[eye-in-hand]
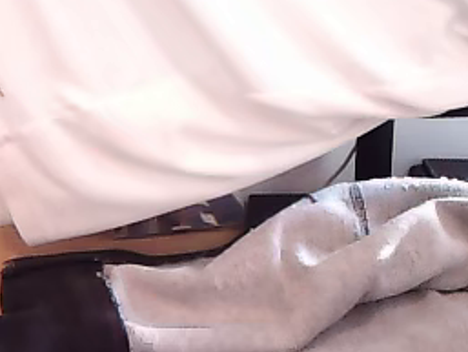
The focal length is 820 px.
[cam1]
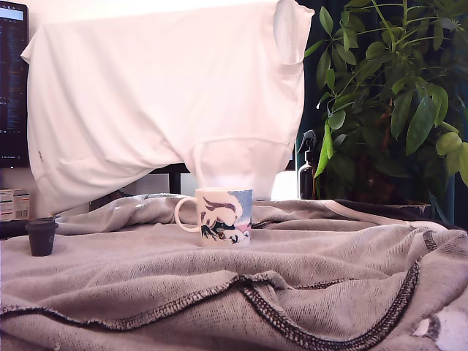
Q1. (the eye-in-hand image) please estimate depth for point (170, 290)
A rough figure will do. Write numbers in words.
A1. four hundred eighty-four millimetres

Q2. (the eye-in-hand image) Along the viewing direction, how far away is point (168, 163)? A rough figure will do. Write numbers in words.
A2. five hundred millimetres

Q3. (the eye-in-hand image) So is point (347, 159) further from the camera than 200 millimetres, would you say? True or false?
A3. true

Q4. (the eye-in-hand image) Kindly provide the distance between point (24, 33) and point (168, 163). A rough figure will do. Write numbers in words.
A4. one hundred eighteen millimetres

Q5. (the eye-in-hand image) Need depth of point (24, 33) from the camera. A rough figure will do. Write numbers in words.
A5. four hundred ninety-one millimetres

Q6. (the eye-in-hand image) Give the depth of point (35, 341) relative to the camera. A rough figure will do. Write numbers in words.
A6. four hundred fifteen millimetres

